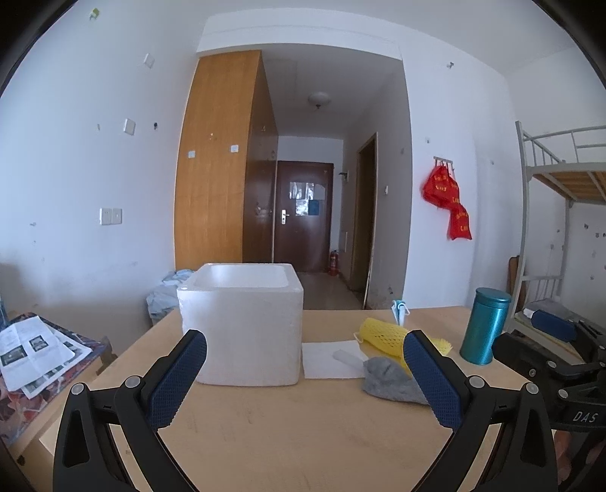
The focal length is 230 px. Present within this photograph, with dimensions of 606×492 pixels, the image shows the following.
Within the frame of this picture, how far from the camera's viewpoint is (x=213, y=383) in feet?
1.014

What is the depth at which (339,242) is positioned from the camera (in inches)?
163.21

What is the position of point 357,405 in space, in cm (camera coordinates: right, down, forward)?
(7.6, 20.5, 28.6)

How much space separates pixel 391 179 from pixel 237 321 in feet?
6.809

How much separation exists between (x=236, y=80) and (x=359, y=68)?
117.4 cm

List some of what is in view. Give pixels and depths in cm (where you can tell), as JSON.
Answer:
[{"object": "bunk bed", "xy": [561, 182]}, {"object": "yellow net", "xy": [381, 333]}, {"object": "foam box", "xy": [242, 322], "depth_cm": 29.6}, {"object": "sock", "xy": [390, 382], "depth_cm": 31.6}]

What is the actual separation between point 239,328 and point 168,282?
1.489m

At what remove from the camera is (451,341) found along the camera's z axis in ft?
1.484

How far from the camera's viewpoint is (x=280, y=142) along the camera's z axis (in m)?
3.888

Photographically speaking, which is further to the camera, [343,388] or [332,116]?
[332,116]

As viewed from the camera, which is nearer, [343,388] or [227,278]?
[343,388]

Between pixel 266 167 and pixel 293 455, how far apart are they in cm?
287.2

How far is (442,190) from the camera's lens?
4.769 ft

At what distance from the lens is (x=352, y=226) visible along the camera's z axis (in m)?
3.301

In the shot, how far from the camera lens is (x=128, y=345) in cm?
103.0

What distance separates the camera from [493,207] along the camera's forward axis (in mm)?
1623

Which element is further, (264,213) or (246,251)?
(264,213)

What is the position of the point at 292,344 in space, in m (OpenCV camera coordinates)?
(-0.016, 0.113, 0.313)
